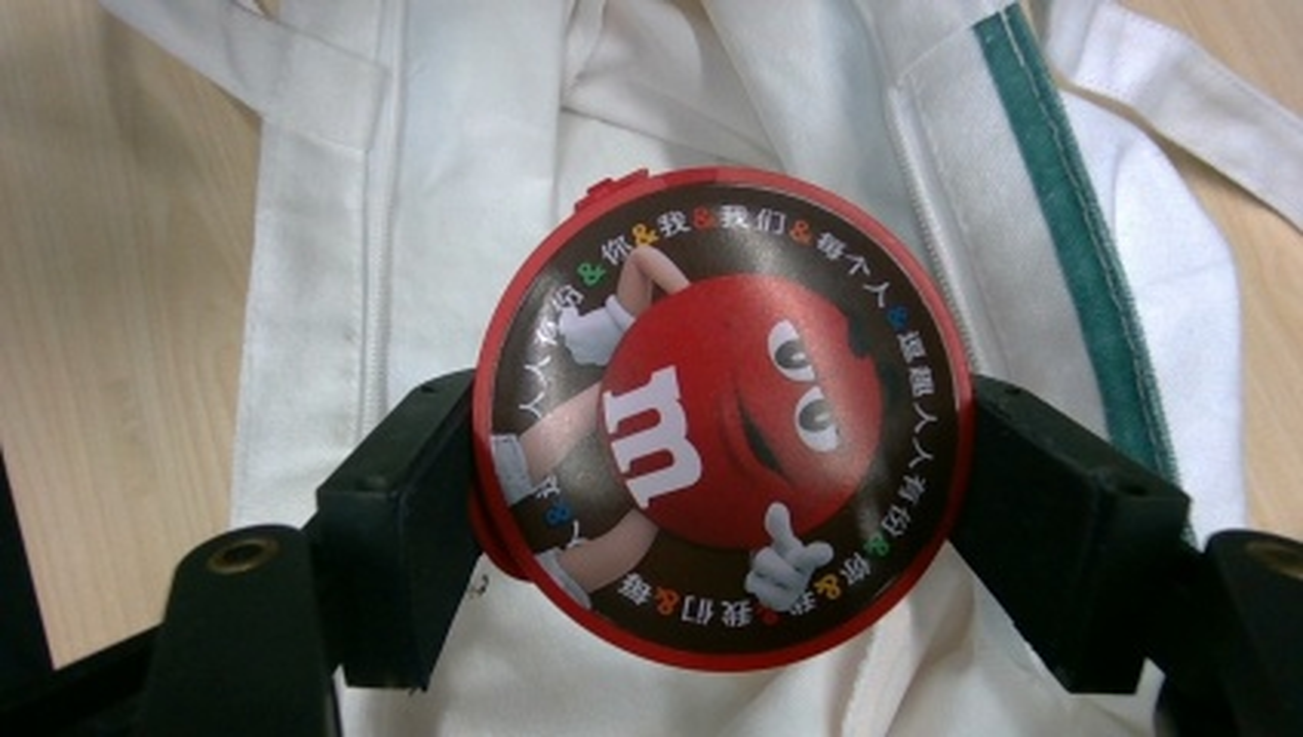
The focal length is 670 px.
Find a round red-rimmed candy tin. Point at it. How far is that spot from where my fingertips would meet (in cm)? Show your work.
Where the fingertips would meet: at (703, 407), depth ≈ 11.2 cm
Round red-rimmed candy tin: at (726, 413), depth ≈ 7.3 cm
Ahead = object depth - fingertip depth = 7.3 - 11.2 = -3.9 cm
Right of the fingertips ≈ -0.1 cm
Down from the fingertips ≈ -0.2 cm
Straight-line distance = √(ahead² + right² + down²) = √((-3.9)² + (-0.1)² + (-0.2)²) = 3.9 cm
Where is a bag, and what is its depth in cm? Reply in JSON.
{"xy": [450, 112], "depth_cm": 20.3}
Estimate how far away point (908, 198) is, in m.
0.161
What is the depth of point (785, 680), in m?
0.159
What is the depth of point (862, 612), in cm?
7.4
